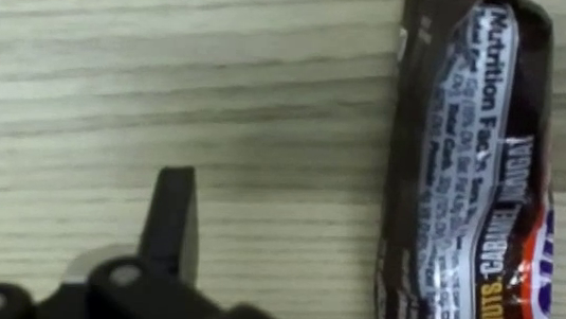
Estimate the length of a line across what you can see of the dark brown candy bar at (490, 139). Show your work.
Real size ≈ 3.2 cm
Opposite edges: (389, 136), (548, 141)
Apparent size = sqrt((548 - 389)^2 + (141 - 136)^2) = 159 px
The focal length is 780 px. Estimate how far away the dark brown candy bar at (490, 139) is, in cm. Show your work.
Depth = focal length * real size / apparent size = 780 * 3.2 / 159 = 15.7 cm
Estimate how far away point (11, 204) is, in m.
0.186
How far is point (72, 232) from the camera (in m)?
0.188
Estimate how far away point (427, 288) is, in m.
0.162
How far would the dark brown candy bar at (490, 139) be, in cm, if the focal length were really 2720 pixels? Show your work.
Depth = focal length * real size / apparent size = 2720 * 3.2 / 159 = 54.7 cm
